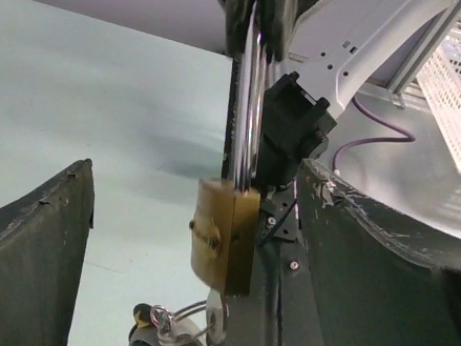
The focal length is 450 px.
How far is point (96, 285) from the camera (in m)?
0.44
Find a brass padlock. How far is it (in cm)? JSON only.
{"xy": [225, 217], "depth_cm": 11.6}
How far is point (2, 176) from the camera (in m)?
0.50
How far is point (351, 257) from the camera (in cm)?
9.3
